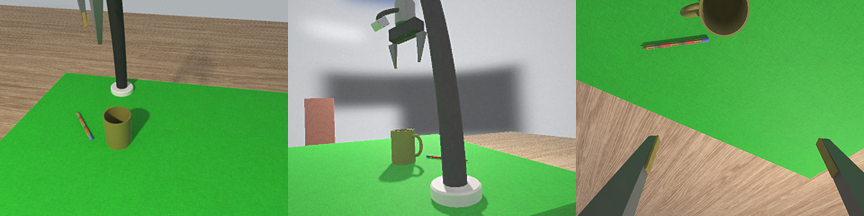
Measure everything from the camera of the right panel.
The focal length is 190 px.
Centering the tool tip on the mug @ (720, 15) calls for a sideways translation of 1.9 cm to the left.
With the gripper as reference, the pencil @ (677, 43) sits to the left.
To be level with the pencil @ (677, 43), the gripper must still advance 30.1 cm.
In the gripper's forward direction, the gap from the tips to the mug @ (720, 15) measures 30.7 cm.
